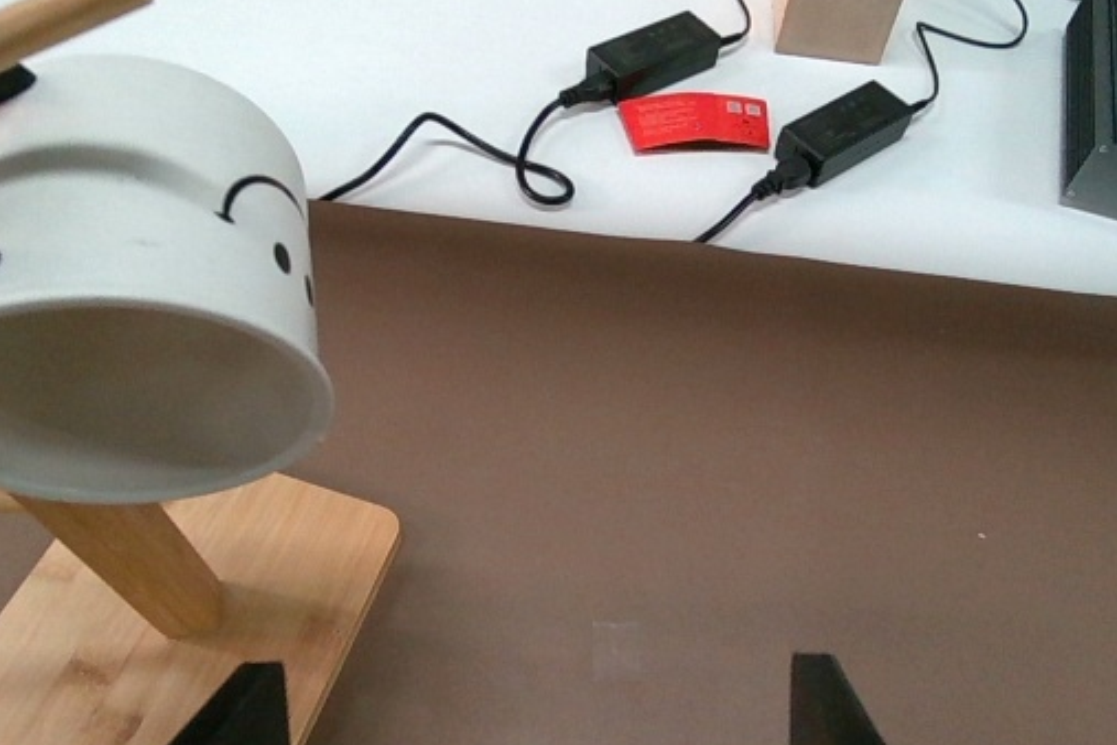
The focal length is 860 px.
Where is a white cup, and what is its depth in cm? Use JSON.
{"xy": [128, 362], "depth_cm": 23.6}
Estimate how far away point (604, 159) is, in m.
0.65
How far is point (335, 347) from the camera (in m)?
0.52
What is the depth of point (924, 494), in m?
0.49
